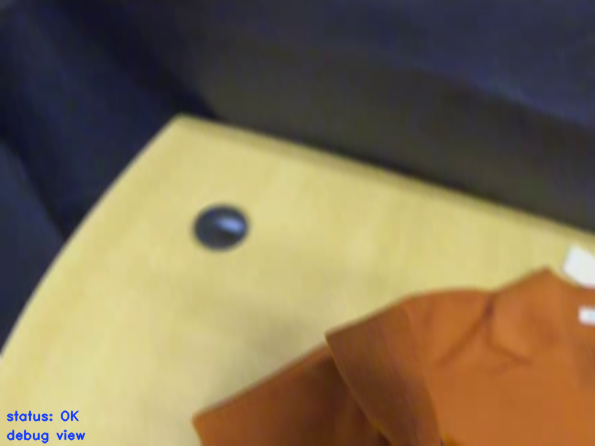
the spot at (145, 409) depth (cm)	30.4
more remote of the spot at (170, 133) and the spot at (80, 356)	spot at (170, 133)
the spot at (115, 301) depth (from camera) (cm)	37.9
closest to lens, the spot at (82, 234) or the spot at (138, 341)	spot at (138, 341)
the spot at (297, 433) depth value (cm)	27.8
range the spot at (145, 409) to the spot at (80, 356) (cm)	8.4
